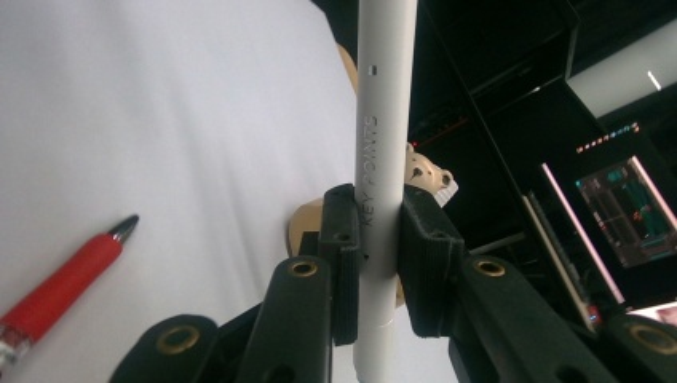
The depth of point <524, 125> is 178.1 centimetres.
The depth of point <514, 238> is 150.1 centimetres.
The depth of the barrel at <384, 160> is 8.6 centimetres.
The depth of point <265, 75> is 29.6 centimetres.
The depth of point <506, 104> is 189.2 centimetres.
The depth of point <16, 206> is 11.8 centimetres.
